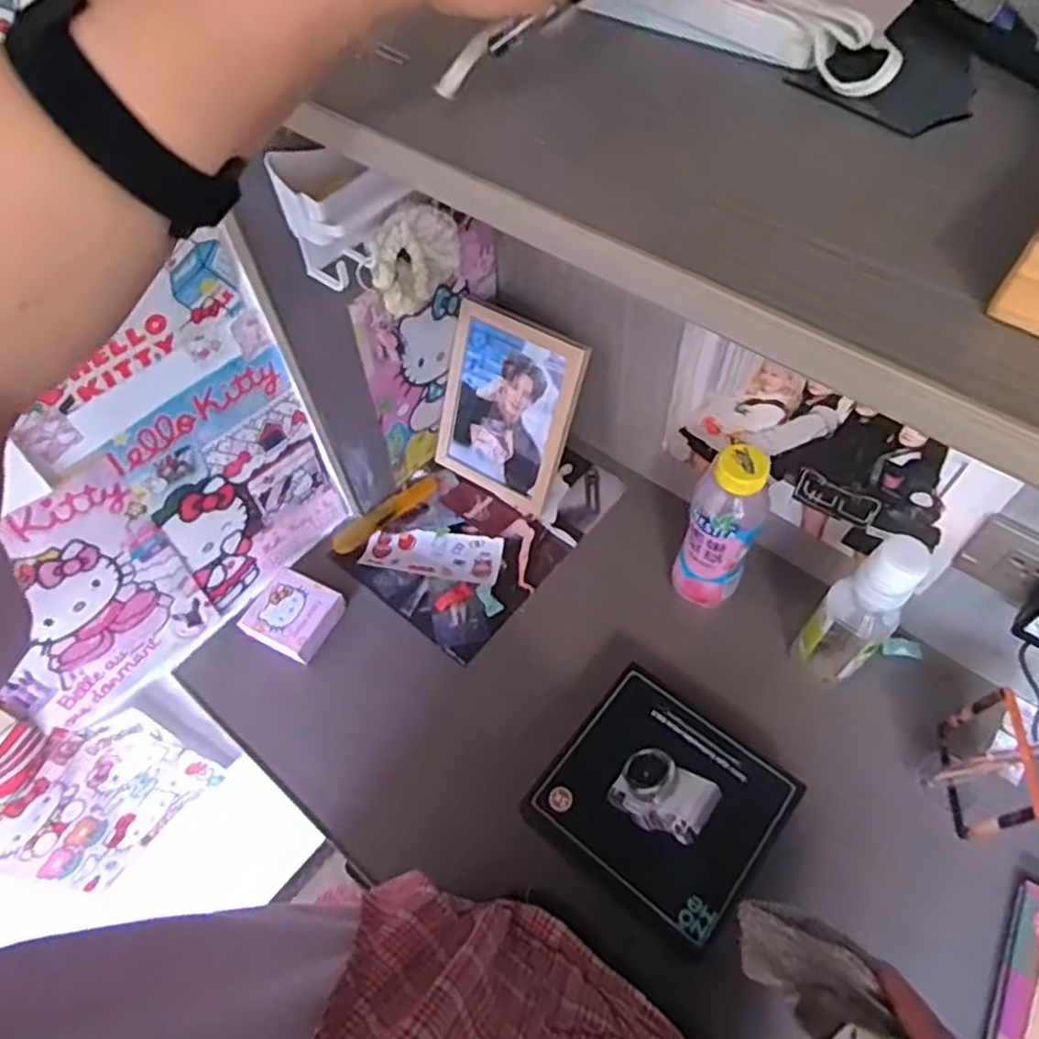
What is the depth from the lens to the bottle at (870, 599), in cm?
61.3
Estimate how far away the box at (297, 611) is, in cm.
73.0
